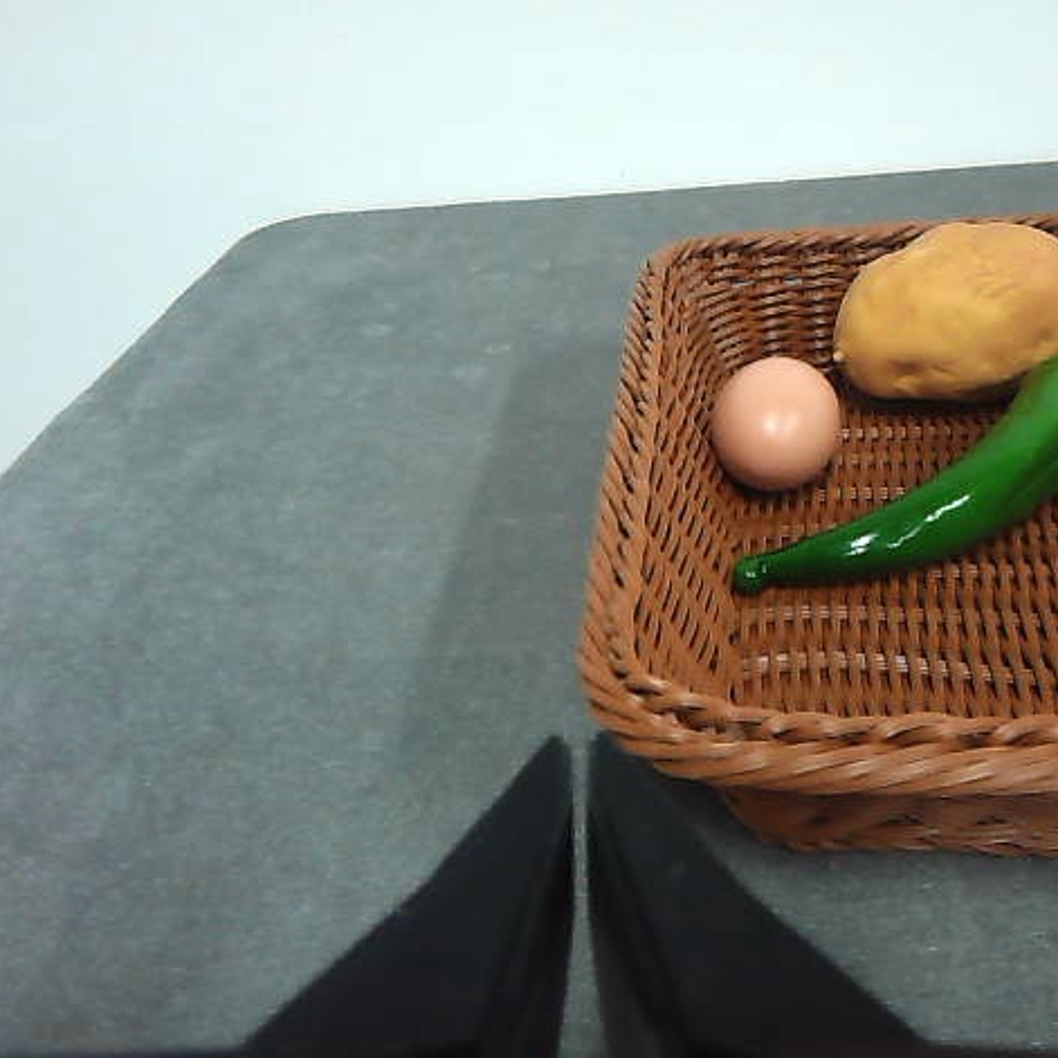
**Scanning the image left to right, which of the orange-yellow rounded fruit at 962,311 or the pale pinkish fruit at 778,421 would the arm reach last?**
The orange-yellow rounded fruit.

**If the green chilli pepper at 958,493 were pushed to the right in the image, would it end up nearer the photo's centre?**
No.

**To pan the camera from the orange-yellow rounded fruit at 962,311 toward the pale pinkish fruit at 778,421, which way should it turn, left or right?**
Left.

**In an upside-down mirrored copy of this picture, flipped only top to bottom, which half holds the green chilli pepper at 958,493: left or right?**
Right.

